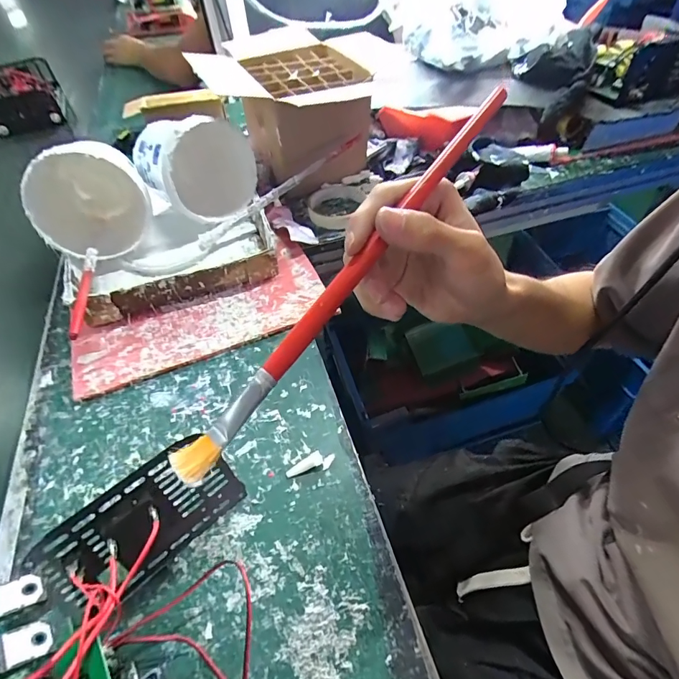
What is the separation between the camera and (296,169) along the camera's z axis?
24.29 inches

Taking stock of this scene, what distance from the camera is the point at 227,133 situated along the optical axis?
1.679 feet

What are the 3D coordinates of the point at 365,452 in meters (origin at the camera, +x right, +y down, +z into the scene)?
(0.062, 0.268, 0.958)

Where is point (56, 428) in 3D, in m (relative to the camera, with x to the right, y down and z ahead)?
(-0.261, 0.082, 0.372)

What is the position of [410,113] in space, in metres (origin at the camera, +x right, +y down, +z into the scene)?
(0.111, -0.354, 0.633)

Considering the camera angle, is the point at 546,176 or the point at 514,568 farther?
the point at 546,176

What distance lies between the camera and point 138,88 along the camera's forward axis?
123.8 centimetres

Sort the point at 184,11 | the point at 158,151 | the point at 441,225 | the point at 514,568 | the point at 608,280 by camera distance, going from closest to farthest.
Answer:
the point at 441,225 → the point at 608,280 → the point at 514,568 → the point at 158,151 → the point at 184,11

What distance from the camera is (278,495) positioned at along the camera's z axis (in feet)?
1.071

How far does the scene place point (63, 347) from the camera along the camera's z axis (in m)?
0.439

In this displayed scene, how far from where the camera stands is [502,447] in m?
0.515

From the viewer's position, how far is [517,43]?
61.5 cm

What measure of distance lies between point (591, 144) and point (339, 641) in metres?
0.742

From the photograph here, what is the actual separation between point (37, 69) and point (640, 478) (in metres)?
1.383

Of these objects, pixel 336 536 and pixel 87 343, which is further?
pixel 87 343

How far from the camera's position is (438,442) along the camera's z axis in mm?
1060

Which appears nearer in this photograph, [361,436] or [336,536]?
[336,536]

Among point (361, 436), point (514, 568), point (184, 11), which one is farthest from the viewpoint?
point (184, 11)

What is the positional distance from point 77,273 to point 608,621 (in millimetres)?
636

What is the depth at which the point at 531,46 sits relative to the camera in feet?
2.107

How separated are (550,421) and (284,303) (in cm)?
98.8

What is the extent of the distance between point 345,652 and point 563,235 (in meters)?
1.332

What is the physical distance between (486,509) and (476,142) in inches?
19.37
